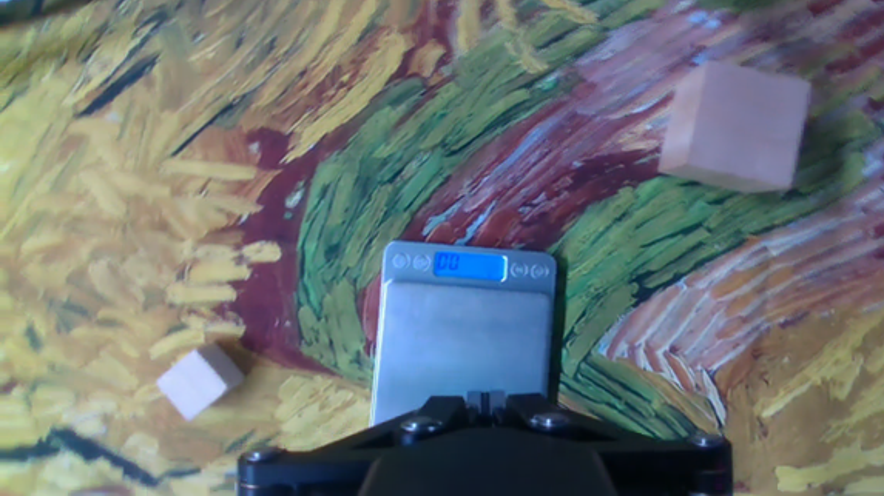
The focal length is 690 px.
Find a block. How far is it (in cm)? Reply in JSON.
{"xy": [738, 105], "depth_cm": 37.8}
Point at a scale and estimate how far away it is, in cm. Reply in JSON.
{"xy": [465, 324], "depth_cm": 41.9}
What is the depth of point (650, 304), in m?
0.435
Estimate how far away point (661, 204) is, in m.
0.435
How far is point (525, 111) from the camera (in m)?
0.436
